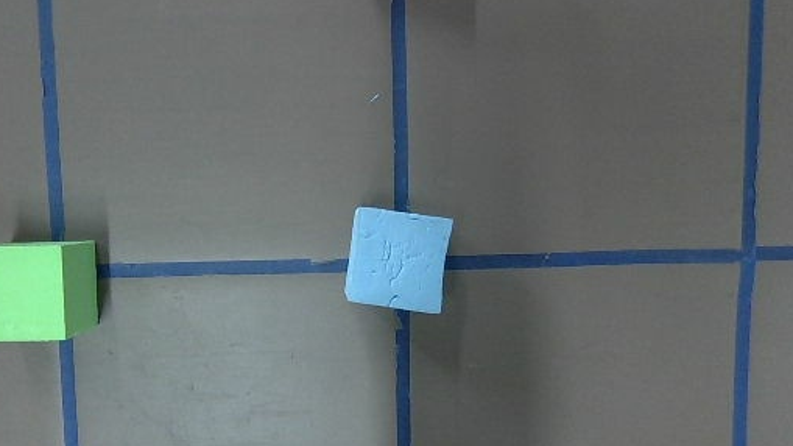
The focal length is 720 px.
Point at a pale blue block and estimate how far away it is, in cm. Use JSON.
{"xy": [398, 247], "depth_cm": 44.5}
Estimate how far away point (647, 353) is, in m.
0.509
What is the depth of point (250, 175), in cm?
50.1
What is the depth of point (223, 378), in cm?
51.6
